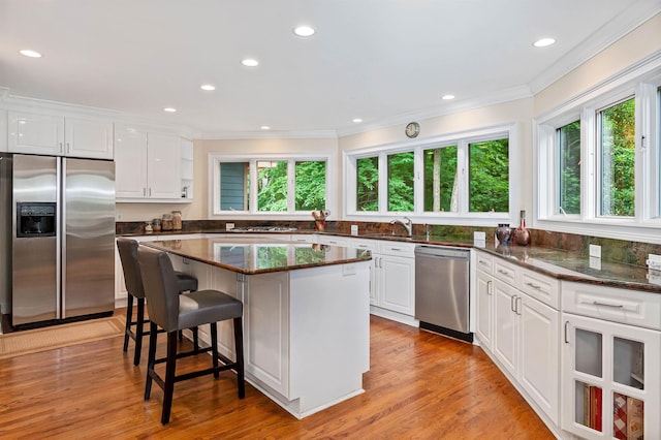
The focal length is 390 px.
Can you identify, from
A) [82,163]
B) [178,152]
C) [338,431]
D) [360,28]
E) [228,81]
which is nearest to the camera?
[338,431]

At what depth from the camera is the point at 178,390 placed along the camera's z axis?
8.66 feet

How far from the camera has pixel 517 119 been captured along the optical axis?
3.79 m

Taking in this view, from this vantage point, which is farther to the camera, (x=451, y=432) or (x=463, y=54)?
(x=463, y=54)

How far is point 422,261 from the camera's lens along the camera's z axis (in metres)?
3.90

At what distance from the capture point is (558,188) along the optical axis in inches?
138

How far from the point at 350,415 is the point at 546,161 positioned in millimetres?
2775

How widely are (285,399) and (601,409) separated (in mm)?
1667

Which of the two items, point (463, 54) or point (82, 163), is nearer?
point (463, 54)

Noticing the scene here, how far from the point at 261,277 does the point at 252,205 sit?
371 cm

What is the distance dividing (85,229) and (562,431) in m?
4.63

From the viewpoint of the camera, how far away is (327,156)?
5859 millimetres

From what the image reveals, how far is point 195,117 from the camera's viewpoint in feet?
16.3

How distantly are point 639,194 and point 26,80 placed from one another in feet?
16.0

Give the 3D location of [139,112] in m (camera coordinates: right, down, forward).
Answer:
(-2.28, -1.29, 4.71)

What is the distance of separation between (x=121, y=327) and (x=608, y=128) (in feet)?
15.3

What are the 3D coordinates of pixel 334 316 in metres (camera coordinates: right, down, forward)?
(0.02, 0.61, 2.48)

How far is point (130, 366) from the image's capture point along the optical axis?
304 cm

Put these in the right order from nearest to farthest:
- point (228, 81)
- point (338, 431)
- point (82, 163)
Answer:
point (338, 431) < point (228, 81) < point (82, 163)

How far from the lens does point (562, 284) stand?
2.05 m

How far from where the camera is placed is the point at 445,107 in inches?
173

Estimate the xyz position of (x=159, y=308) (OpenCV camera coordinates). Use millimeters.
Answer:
(-995, 514, 2295)

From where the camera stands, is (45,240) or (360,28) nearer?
(360,28)
